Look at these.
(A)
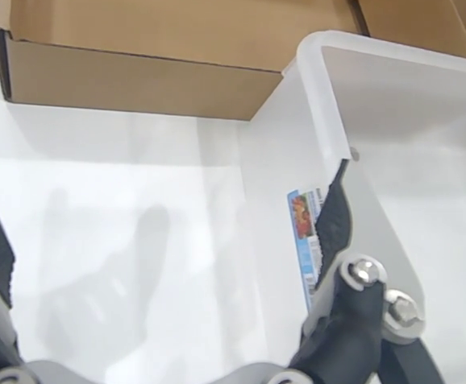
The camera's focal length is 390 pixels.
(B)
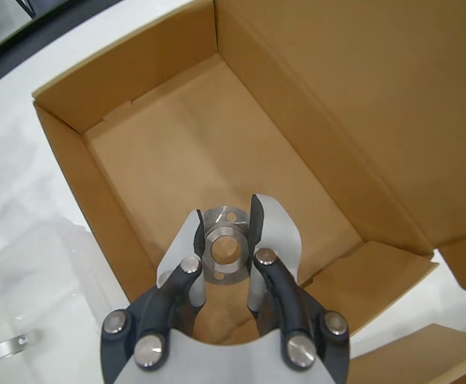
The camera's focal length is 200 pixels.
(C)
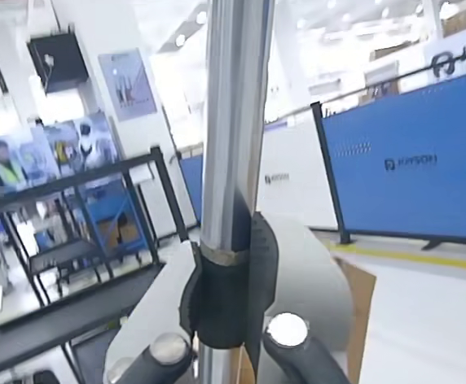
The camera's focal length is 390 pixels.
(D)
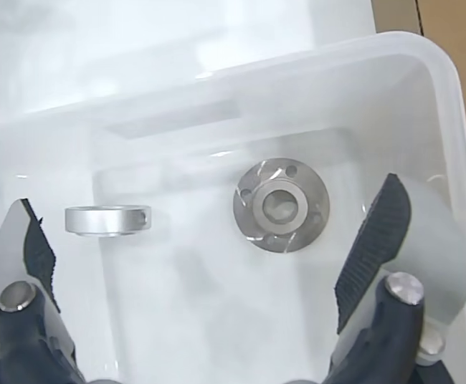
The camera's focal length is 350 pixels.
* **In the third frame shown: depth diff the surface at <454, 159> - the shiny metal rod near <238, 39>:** 1.978m
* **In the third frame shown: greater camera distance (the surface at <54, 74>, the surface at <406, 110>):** the surface at <54, 74>
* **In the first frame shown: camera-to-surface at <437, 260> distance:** 0.324m
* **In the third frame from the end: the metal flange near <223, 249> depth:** 0.114m
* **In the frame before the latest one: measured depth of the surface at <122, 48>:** 3.000m
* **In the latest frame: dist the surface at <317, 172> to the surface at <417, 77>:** 0.096m
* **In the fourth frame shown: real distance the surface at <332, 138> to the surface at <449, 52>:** 0.081m
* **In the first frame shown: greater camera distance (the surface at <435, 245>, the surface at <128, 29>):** the surface at <435, 245>
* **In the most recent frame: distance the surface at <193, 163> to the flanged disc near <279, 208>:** 0.060m
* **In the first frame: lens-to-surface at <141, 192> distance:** 0.225m
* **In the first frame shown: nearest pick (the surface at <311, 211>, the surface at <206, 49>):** the surface at <311, 211>
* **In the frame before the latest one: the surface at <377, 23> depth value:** 6.304m
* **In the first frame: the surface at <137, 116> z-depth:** 0.237m
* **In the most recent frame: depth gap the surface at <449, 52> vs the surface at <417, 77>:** 0.072m
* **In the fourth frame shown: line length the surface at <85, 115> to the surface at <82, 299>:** 0.148m
